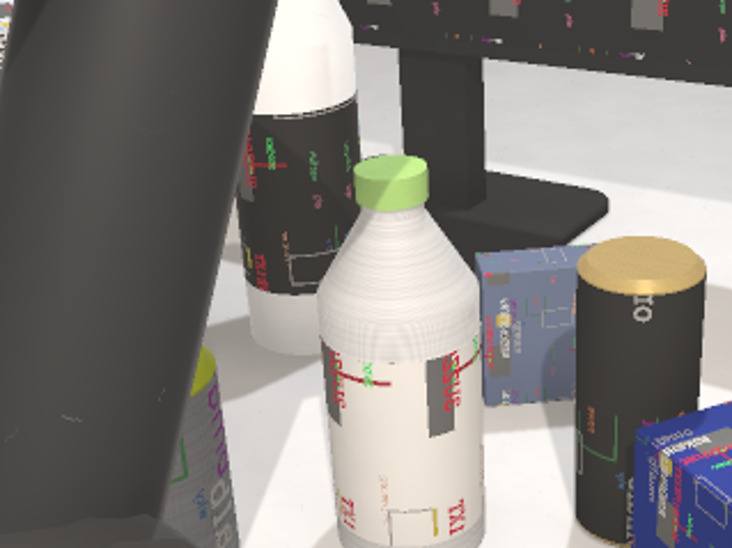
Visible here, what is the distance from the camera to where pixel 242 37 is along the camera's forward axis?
0.31 meters

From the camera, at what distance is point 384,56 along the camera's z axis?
1.35 m

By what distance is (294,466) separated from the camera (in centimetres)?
64.3

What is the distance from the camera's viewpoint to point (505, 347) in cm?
66.8

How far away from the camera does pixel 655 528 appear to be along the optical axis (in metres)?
0.52

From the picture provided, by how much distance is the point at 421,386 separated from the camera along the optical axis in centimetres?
51.8

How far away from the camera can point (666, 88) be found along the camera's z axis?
1183 mm

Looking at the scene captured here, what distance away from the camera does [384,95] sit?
4.014 ft
